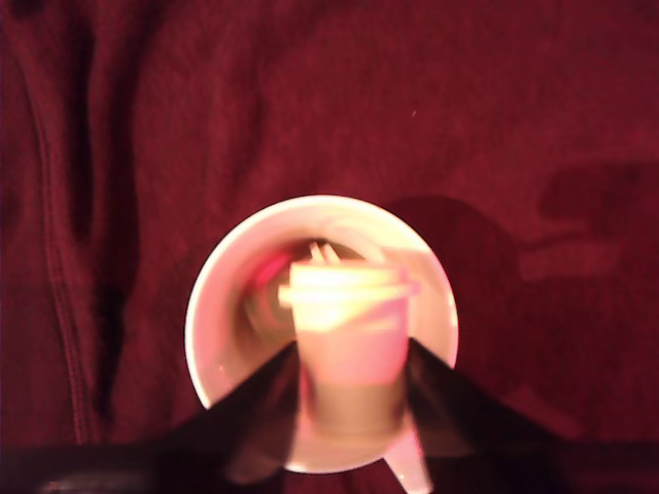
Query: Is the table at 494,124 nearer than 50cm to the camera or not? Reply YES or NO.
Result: YES.
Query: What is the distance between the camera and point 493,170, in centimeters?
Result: Roughly 23.1cm.
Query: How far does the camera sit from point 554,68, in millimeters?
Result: Roughly 238mm.
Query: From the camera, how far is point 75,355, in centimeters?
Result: Roughly 19.9cm.
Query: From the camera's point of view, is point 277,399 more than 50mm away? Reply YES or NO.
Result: YES.
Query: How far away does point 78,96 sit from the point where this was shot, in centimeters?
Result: Roughly 20.7cm.
